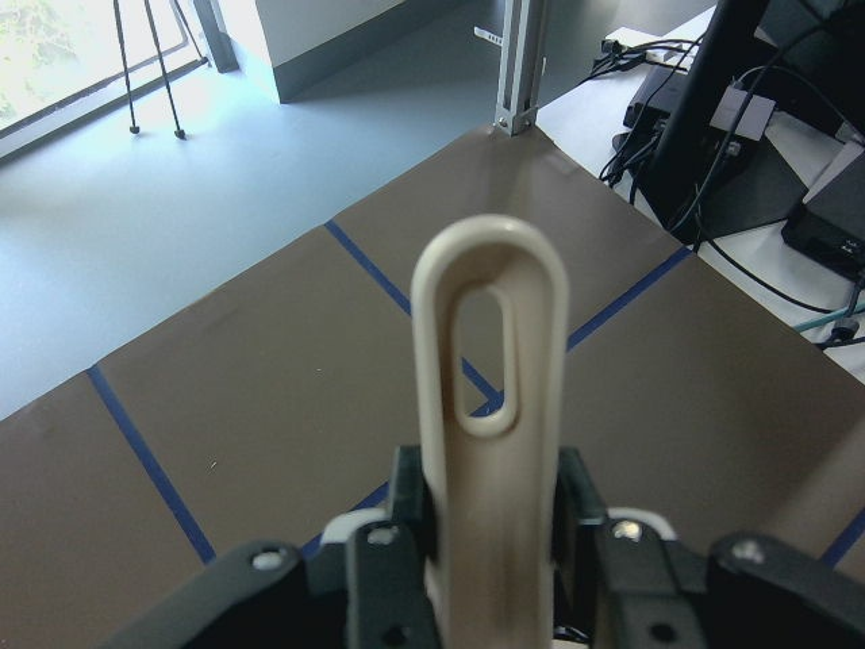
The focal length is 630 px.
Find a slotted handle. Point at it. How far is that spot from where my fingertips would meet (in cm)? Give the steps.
Where the fingertips would meet: pixel (488, 476), depth: about 15.9 cm
Slotted handle: pixel (488, 465), depth: about 14.5 cm
Forward = object depth - fingertip depth = 14.5 - 15.9 = -1.4 cm
Right of the fingertips: about -0.1 cm
Down from the fingertips: about -0.6 cm
Total distance = sqrt(forward^2 + right^2 + down^2) = sqrt((-1.4)^2 + (-0.1)^2 + (-0.6)^2) = 1.5 cm
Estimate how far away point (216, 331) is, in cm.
53.6
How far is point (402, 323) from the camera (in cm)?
53.8
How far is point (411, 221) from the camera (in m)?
0.59
